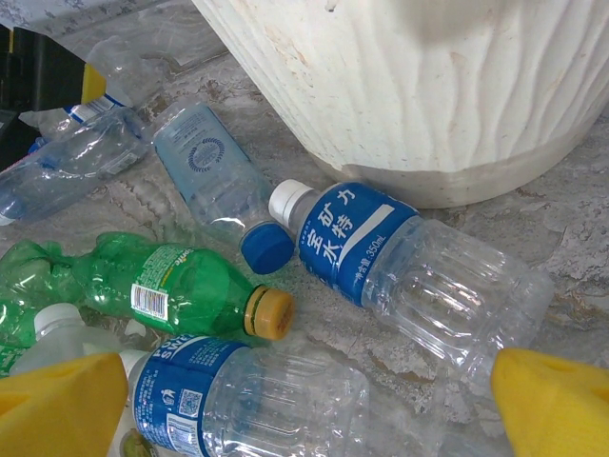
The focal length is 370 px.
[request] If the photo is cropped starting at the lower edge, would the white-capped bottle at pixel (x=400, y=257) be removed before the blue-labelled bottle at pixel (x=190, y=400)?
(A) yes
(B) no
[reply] (B) no
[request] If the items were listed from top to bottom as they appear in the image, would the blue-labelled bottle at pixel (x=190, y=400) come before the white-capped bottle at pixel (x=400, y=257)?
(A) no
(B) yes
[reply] (A) no
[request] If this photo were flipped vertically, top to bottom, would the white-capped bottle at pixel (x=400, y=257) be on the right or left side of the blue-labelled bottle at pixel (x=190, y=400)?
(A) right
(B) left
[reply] (A) right
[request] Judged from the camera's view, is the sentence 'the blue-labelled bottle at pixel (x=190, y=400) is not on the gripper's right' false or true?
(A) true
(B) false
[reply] (A) true
